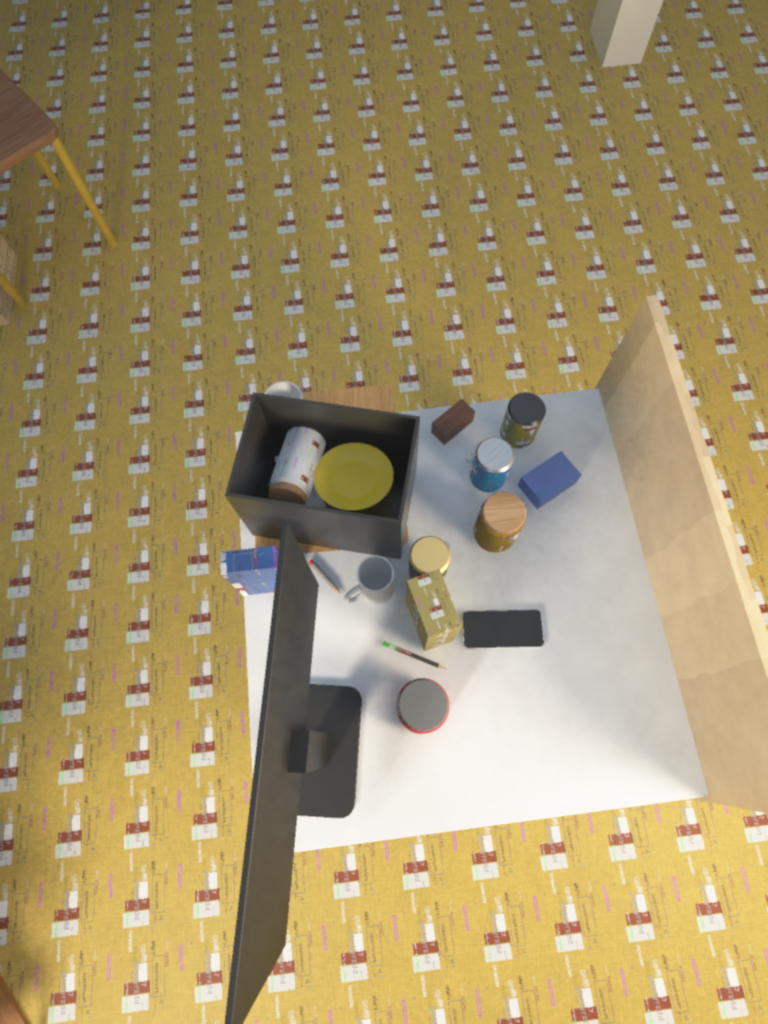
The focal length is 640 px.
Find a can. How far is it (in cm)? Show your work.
Position in the image: (522, 419)
Edges: (505, 412), (539, 427)
Size in the image = √((539 - 505)² + (427 - 412)²) = 37 px
True size ≈ 7.1 cm
Depth = focal length × true size / size in the image = 640 × 7.1 / 37 = 122.8 cm
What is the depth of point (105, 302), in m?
2.211
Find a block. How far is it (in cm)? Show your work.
Position in the image: (452, 421)
Edges: (435, 435), (470, 407)
Size in the image = √((470 - 435)² + (435 - 407)²) = 45 px
True size ≈ 9.3 cm
Depth = focal length × true size / size in the image = 640 × 9.3 / 45 = 132.3 cm
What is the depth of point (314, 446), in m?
1.179
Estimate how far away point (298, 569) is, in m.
0.891
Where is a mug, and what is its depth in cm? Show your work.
Position in the image: (373, 579)
Edges: (369, 557), (369, 602)
Size in the image = 602 - 557 = 45 px
True size ≈ 8.4 cm
Depth = focal length × true size / size in the image = 640 × 8.4 / 45 = 119.5 cm
